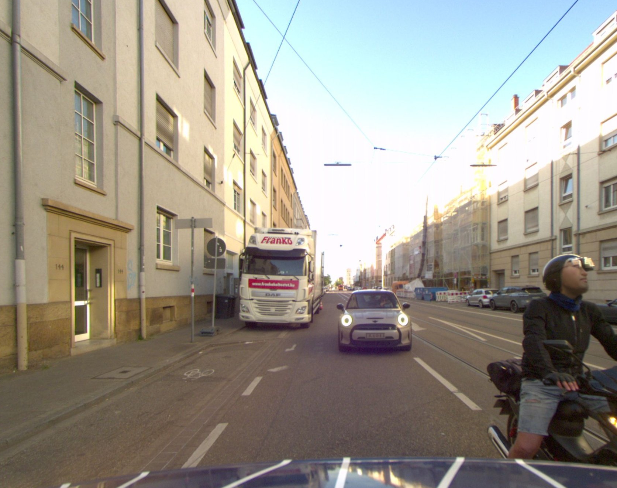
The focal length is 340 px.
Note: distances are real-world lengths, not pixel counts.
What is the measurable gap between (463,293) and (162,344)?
2728cm

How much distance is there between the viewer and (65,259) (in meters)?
7.23

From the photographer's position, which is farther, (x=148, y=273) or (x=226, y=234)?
(x=226, y=234)

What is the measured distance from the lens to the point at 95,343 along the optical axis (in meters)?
8.21

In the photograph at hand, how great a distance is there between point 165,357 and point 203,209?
25.9 feet

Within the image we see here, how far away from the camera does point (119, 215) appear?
29.9ft

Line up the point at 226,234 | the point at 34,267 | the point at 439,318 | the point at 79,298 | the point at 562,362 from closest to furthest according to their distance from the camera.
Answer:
the point at 562,362 < the point at 34,267 < the point at 79,298 < the point at 439,318 < the point at 226,234

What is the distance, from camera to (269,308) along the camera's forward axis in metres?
11.5

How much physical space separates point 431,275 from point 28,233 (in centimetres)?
4099

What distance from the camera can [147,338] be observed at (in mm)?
9853

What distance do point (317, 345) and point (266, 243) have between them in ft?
14.0

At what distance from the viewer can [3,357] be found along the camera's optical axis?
5.77 meters

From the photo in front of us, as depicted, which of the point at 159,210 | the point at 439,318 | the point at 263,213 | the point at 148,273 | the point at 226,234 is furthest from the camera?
the point at 263,213

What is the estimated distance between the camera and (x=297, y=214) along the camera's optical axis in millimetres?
53362

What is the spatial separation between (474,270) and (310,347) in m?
25.4

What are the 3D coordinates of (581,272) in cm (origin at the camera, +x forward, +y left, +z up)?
(1803, -1619, -161)

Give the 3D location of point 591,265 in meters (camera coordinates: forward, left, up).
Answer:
(17.32, -16.16, -1.16)

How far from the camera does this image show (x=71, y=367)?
269 inches

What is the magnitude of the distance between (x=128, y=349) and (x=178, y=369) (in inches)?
96.0

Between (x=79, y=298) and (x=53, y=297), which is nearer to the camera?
(x=53, y=297)

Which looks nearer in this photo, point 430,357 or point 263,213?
point 430,357

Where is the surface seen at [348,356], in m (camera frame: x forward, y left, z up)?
(7.51, -0.96, -2.63)

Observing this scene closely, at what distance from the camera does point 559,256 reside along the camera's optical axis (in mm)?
20150
